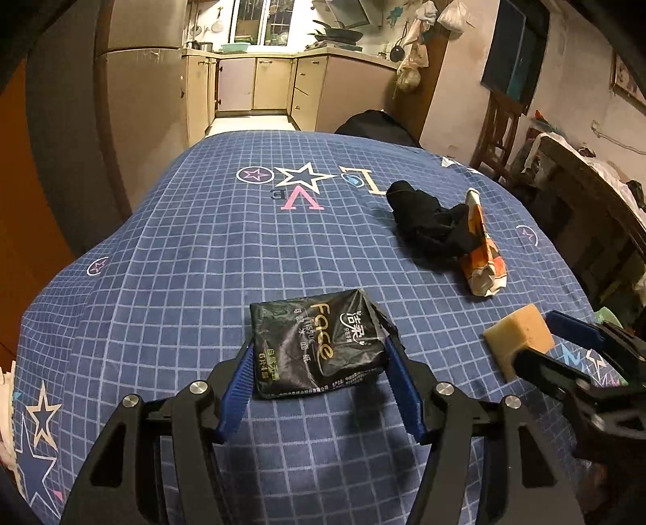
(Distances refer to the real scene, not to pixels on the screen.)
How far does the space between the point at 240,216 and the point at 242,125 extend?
7.920 ft

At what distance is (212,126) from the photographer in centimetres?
196.6

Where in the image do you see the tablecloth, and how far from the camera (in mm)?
[182,263], 147 mm

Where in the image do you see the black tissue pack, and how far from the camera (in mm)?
[319,347], 102 mm

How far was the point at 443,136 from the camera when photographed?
49.16 inches

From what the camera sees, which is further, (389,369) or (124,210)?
(124,210)

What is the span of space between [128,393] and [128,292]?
67 mm

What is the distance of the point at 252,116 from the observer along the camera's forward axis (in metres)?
2.29

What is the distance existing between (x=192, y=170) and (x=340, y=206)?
173 millimetres

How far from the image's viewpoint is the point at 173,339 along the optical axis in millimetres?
113

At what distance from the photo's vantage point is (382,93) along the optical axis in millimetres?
1220

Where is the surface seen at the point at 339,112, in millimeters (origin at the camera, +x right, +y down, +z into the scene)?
(103, -1016, 1290)

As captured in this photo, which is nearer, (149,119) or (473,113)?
(149,119)

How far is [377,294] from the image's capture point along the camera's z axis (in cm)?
15.6

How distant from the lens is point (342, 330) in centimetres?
10.6

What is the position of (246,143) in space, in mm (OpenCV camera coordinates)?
(-105, -184, 298)

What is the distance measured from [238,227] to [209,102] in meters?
2.29

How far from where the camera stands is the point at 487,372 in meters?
0.13

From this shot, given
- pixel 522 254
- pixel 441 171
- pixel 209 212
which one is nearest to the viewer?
pixel 209 212
